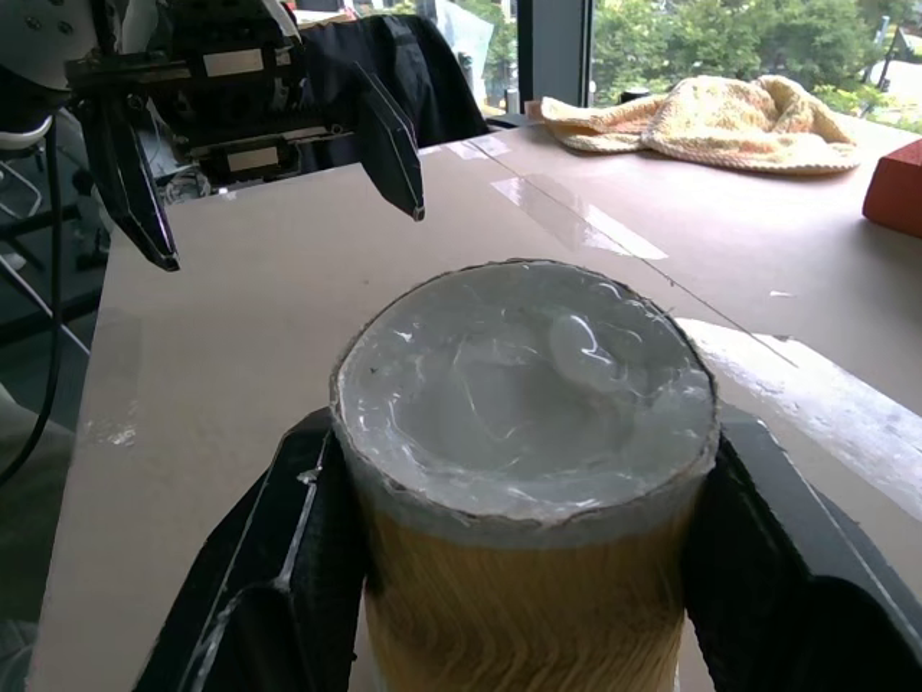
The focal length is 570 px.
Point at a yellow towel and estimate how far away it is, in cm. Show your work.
Pixel: (767, 126)
Edges: (542, 104), (844, 129)
Size in pixels = √((844 − 542)² + (129 − 104)²) = 303 px
Actual size ≈ 30.1 cm
Depth = focal length × actual size ÷ size in pixels = 570 × 30.1 ÷ 303 = 56.6 cm
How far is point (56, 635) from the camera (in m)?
0.224
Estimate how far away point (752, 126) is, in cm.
55.0
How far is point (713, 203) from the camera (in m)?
0.456
